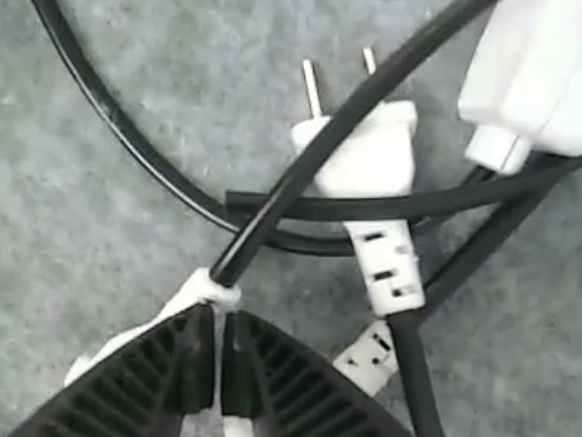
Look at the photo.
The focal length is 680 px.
If I'm looking through this camera, how far away is the white two-prong plug seen at (200, 295)? In mm, please. Answer in JSON. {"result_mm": 135}
How much distance lies between the spot at pixel (414, 226) and the white two-prong plug seen at (200, 295), point to point? In mm, please. Answer in JSON. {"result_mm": 45}
Which one's further back, the spot at pixel (203, 104) or the spot at pixel (143, 383)? Answer in JSON. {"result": "spot at pixel (203, 104)"}
In this picture, how far from the camera is the spot at pixel (414, 226)? In mm, please. Answer in JSON. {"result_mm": 138}
What's the straight distance from the spot at pixel (127, 395) over to the spot at pixel (203, 104)? In mm, please. Answer in JSON. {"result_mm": 63}
what is distance of the spot at pixel (300, 358) to the camera
In mm, please. Answer in JSON. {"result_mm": 112}
I want to know how far the spot at pixel (257, 290) is from the camera. In mm, please. Answer in JSON. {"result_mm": 142}
